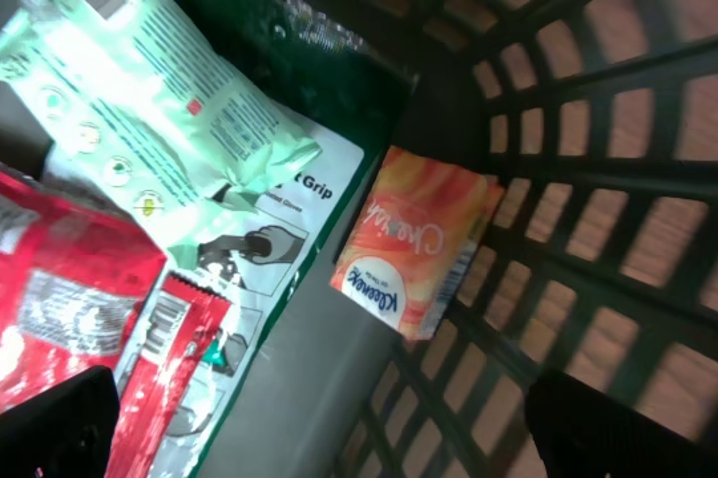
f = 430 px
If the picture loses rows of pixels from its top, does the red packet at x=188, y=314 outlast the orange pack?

yes

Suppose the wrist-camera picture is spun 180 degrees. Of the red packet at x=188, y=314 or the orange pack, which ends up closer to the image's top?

the red packet

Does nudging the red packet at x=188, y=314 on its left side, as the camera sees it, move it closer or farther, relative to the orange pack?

closer

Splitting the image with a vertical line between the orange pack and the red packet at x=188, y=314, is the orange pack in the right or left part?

right

